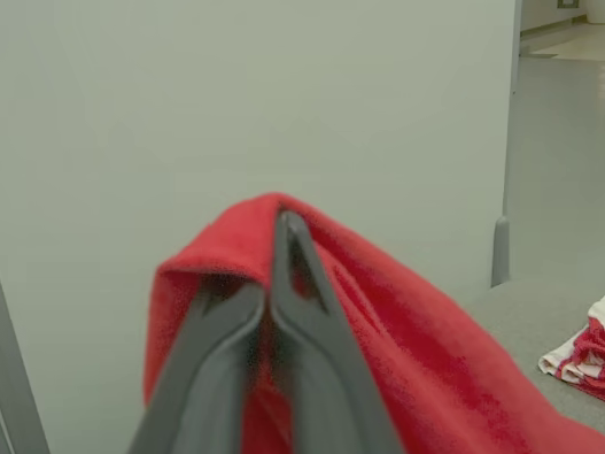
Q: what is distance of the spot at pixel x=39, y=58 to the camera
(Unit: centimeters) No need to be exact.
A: approx. 52 centimeters
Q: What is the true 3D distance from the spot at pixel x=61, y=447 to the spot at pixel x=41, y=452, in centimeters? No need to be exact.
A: approx. 2 centimeters
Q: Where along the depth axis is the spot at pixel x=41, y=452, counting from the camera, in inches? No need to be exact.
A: approx. 25 inches
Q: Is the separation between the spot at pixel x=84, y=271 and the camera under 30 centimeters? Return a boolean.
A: false
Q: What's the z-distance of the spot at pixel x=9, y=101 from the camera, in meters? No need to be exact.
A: approx. 0.51 meters
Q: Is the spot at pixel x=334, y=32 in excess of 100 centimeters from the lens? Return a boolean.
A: false
